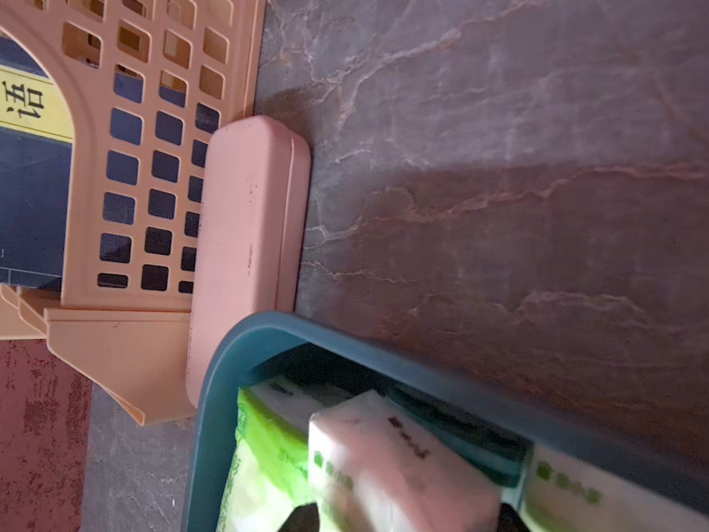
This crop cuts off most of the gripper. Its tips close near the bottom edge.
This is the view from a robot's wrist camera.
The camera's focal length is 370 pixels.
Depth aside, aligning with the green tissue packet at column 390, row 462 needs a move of 0.2 centimetres left and 1.5 centimetres up.
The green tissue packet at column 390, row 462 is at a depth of 9.4 centimetres.
